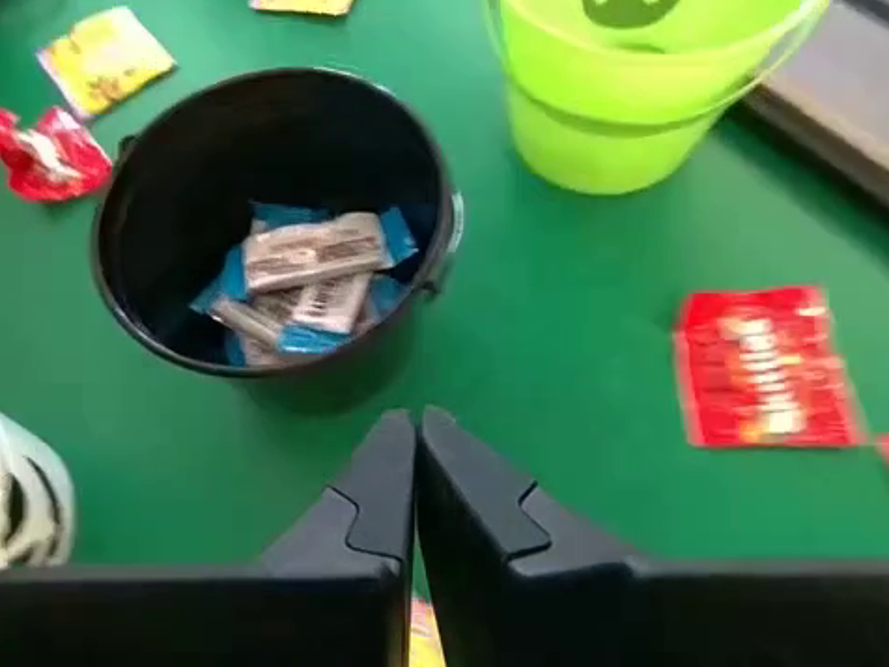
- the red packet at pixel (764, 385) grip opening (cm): 8
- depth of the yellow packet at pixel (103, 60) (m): 0.45
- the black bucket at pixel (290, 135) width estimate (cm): 15
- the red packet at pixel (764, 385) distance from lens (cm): 30
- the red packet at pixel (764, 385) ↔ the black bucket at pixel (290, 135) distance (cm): 26
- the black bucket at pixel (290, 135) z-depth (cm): 30
